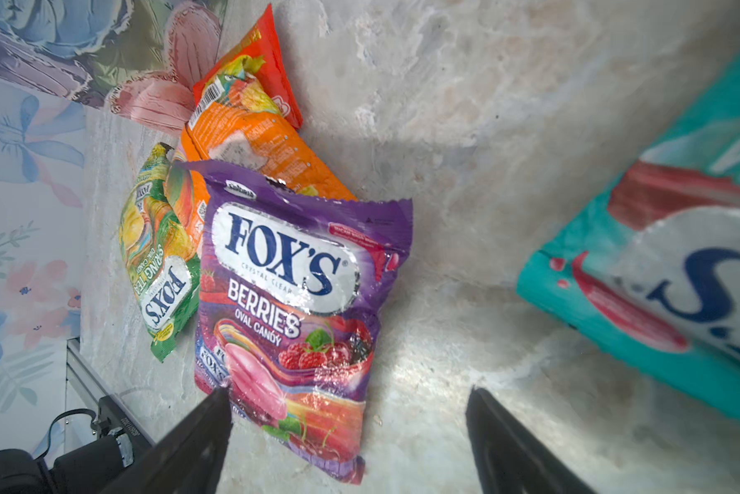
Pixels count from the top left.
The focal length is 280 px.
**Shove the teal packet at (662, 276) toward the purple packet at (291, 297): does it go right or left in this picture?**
left

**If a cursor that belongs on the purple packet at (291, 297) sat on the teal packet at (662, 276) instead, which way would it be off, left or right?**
right

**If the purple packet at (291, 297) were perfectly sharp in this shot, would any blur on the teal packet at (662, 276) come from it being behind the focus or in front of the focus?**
in front of the focus

